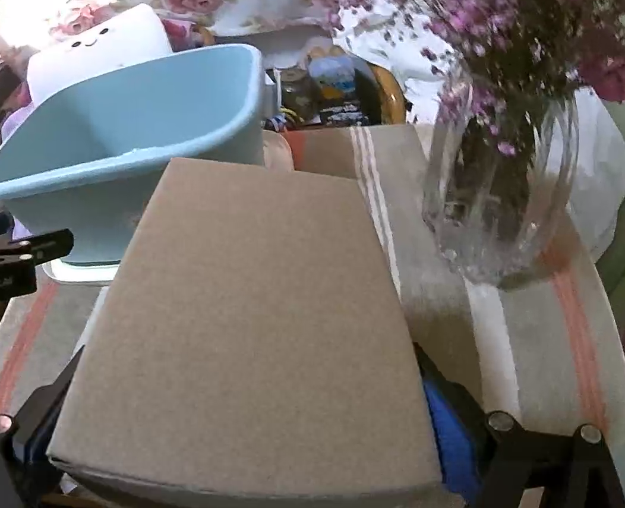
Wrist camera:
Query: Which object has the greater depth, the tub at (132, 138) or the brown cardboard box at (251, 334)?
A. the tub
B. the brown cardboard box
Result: A
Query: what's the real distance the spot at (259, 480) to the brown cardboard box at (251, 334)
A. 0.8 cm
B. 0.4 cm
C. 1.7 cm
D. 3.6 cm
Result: D
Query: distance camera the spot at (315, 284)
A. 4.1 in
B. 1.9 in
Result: A
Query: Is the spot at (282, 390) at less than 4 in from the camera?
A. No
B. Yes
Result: B
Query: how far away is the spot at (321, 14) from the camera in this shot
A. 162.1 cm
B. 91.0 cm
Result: B
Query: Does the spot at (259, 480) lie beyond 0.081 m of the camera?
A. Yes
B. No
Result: B
